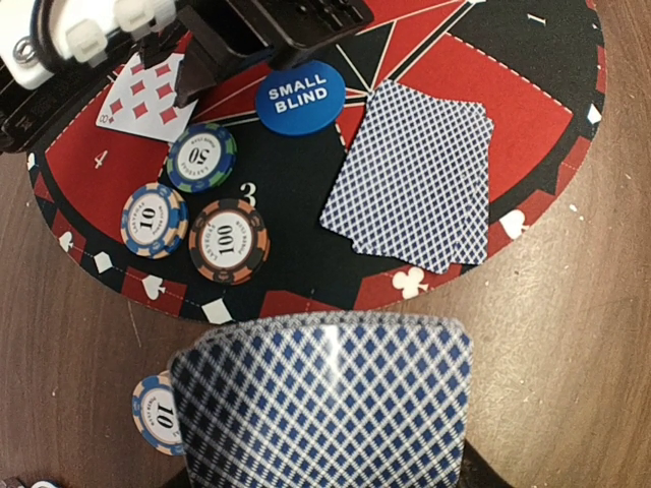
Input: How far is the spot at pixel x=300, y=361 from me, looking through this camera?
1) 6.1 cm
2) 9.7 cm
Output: 1
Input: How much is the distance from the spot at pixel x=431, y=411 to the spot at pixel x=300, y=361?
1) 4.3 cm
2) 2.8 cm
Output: 2
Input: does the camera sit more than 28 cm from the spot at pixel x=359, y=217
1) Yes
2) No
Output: 2
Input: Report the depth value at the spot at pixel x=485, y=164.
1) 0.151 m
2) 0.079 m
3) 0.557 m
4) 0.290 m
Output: 1
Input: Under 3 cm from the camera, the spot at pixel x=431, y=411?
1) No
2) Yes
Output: 1
